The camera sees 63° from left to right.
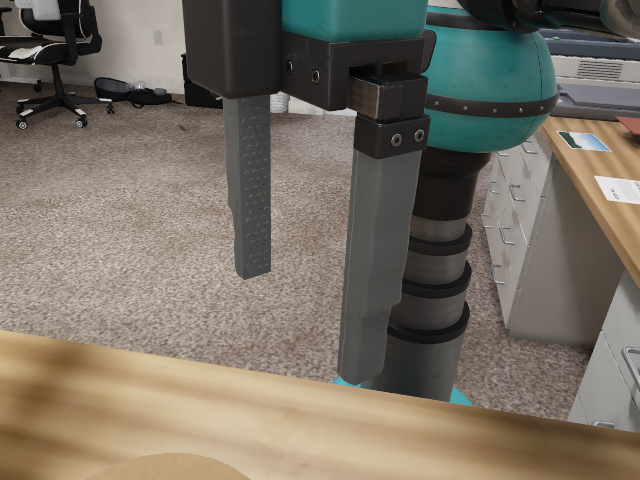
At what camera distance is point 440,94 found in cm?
58.4

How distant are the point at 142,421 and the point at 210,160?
2.815 m

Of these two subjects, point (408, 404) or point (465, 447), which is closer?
point (465, 447)

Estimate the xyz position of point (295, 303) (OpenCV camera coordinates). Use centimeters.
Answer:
(-9.0, 23.4, 192.9)

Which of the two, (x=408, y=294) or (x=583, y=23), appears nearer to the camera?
(x=583, y=23)

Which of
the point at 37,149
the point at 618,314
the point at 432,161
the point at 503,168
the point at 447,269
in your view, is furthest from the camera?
the point at 37,149

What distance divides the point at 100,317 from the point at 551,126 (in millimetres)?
1577

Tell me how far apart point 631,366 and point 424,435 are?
488mm

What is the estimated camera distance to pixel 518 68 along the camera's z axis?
563 millimetres

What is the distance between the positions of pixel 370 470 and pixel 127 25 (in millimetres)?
4666

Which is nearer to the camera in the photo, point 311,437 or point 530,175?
point 311,437

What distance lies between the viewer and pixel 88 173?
2922 millimetres

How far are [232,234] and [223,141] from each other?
1306 millimetres

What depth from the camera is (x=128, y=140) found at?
11.256 feet

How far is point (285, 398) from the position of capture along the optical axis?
509mm

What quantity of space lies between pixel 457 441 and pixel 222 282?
163.7 centimetres

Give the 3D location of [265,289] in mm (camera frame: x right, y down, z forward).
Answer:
(-208, 189, 2001)

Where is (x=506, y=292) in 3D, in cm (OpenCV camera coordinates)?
(65.7, 18.5, 184.7)

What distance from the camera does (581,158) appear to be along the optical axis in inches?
50.53

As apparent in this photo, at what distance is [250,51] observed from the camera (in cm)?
16.2

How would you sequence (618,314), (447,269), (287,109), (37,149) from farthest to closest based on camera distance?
(287,109)
(37,149)
(618,314)
(447,269)

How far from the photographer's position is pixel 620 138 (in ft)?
4.732

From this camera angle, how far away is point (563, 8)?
1.490 ft
